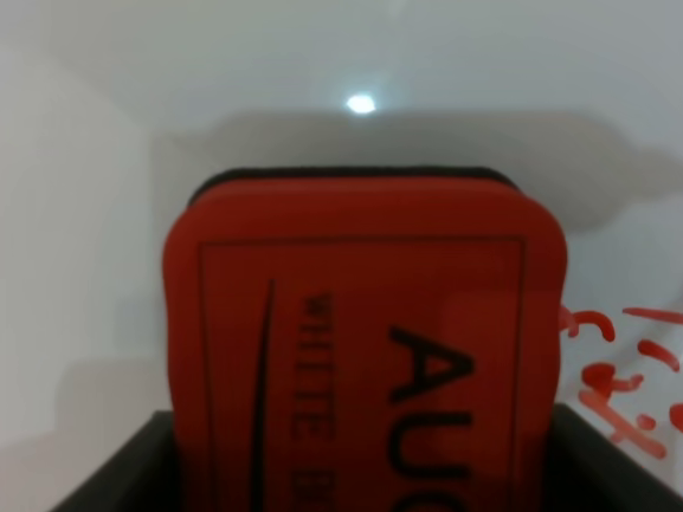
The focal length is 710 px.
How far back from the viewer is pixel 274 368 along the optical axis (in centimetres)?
8.7

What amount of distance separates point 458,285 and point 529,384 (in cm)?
1.6

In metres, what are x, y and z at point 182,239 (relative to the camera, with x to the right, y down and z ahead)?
(-0.019, -0.002, 0.085)

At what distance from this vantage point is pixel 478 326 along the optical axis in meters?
0.087

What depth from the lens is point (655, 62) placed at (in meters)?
0.151

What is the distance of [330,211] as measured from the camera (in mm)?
85

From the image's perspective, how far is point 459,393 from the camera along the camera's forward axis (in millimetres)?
88

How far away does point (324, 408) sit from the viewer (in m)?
0.088

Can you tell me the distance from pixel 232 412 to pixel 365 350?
0.018 m

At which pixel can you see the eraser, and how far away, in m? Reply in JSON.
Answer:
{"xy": [362, 368], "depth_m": 0.087}

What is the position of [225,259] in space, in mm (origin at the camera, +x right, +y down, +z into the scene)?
(-14, 0, 85)

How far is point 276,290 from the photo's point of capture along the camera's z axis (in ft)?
0.281

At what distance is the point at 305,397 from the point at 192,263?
0.071ft

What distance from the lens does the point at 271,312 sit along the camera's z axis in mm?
86
